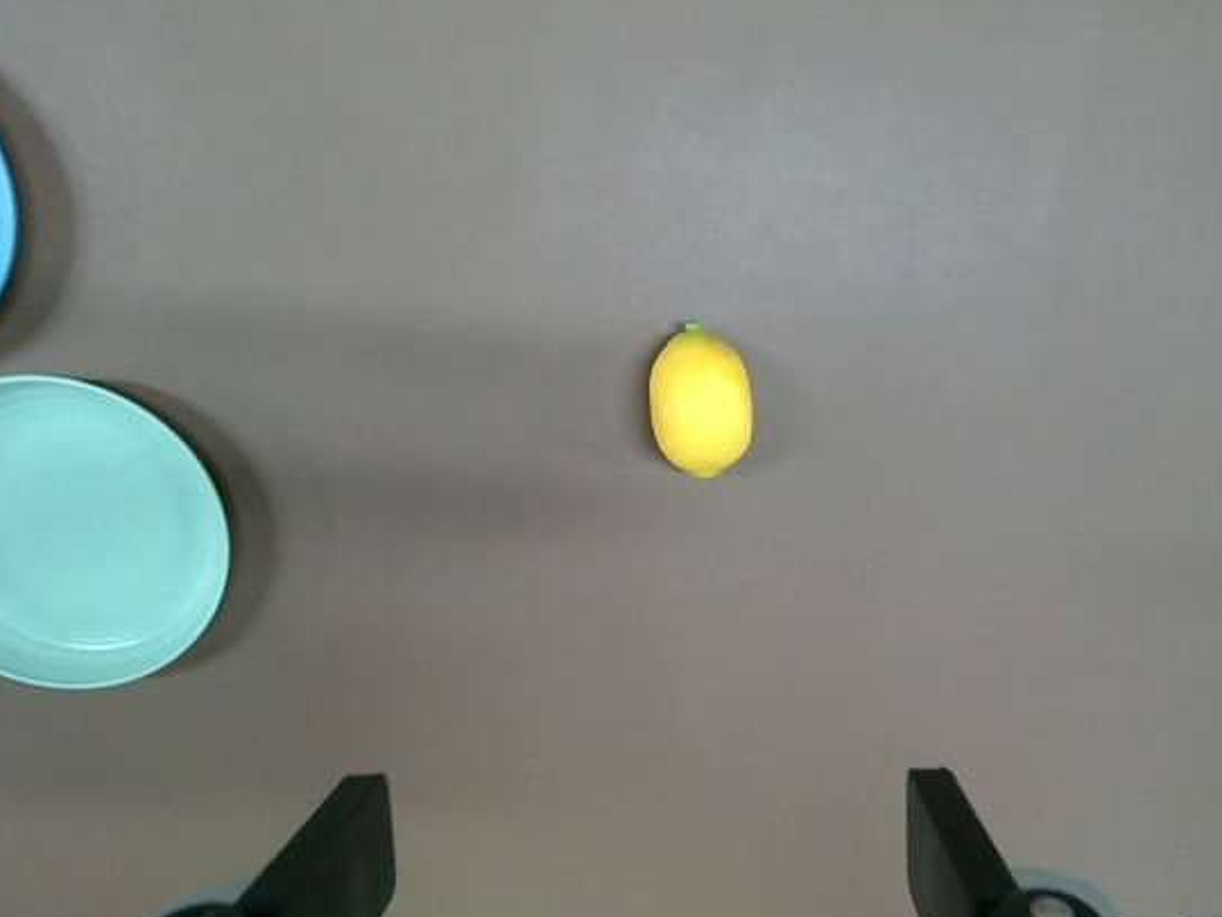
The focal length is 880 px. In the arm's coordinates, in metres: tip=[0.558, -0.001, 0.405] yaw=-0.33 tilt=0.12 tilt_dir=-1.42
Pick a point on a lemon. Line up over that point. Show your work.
Lemon: at (700, 404)
Where the gripper would land: (650, 426)
Error right in the image ~ 0.029 m
Error up in the image ~ 0.016 m
Image right, in the arm's axes = (cos(yaw), sin(yaw)) = (cos(-0.33), sin(-0.33)) = (0.946, -0.324)
Image up, in the arm's axes = (-sin(yaw), cos(yaw)) = (0.324, 0.946)
Move = error right * image right + error up * image up = 0.029 * (0.946, -0.324) + 0.016 * (0.324, 0.946) = (0.033, 0.006) m
Goal = tip + move = (0.558, -0.001) + (0.033, 0.006) = (0.591, 0.005) m
Length of the move = sqrt(0.033**2 + 0.006**2) = 0.034 m
Lined up before the move (within 0.02 m)? 0.034 >= 0.02, so no
